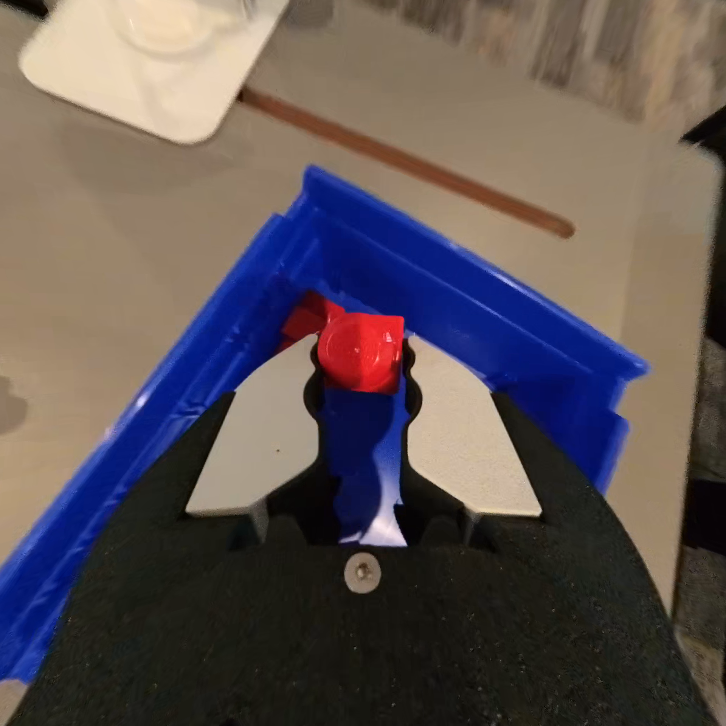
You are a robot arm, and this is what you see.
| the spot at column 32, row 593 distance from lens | 5 in. |
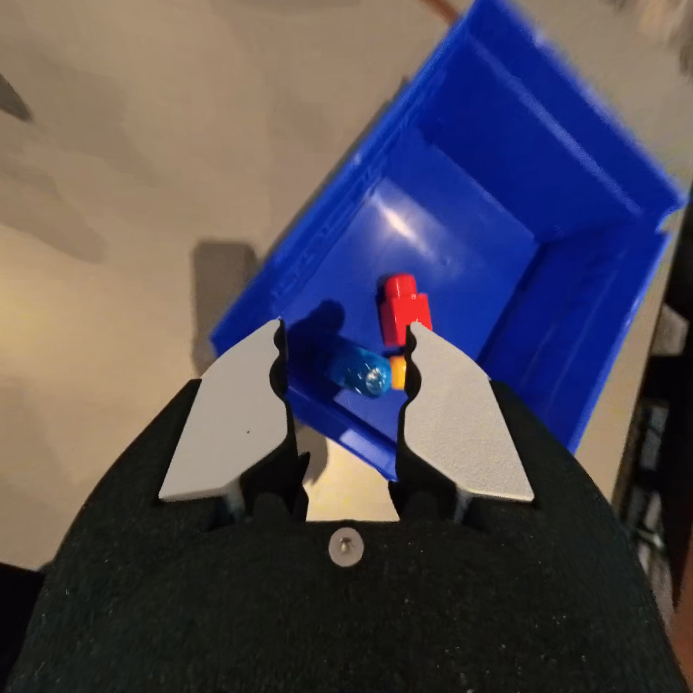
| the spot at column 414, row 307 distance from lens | 9 in. |
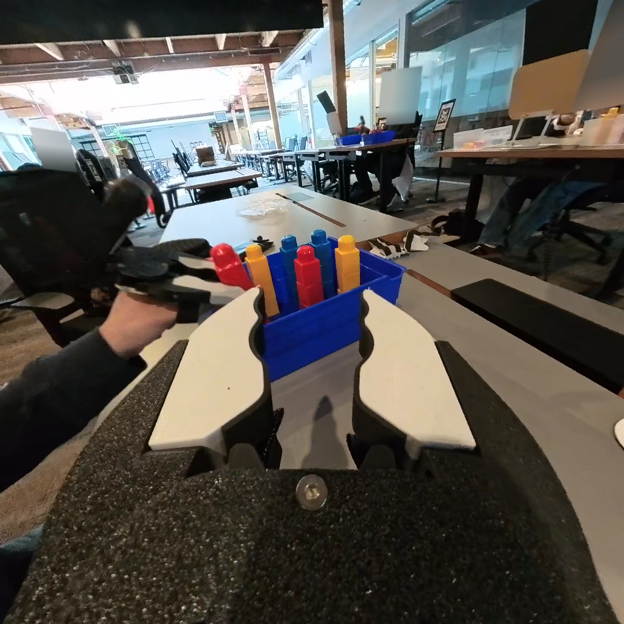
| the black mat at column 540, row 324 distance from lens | 16 in. |
